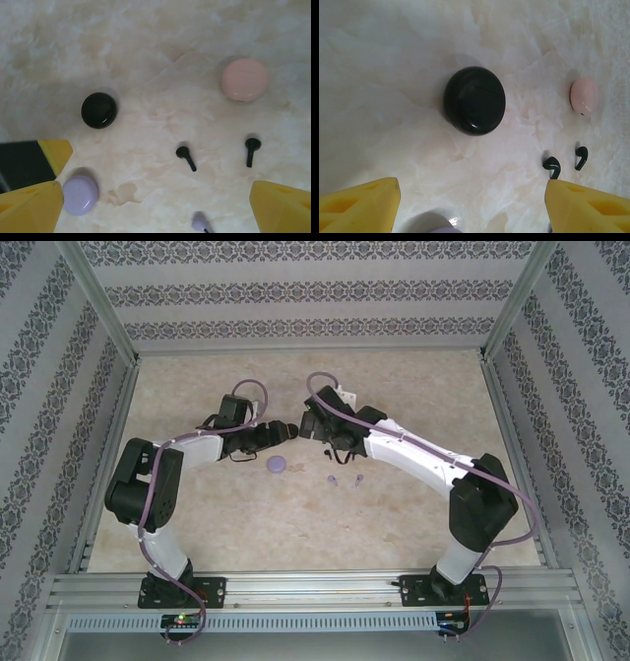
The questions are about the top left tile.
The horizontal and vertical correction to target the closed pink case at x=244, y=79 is 0.098 metres to the right and 0.020 metres up.
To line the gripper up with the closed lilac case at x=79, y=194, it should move 0.095 metres to the left and 0.117 metres down.
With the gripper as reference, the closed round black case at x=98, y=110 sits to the left.
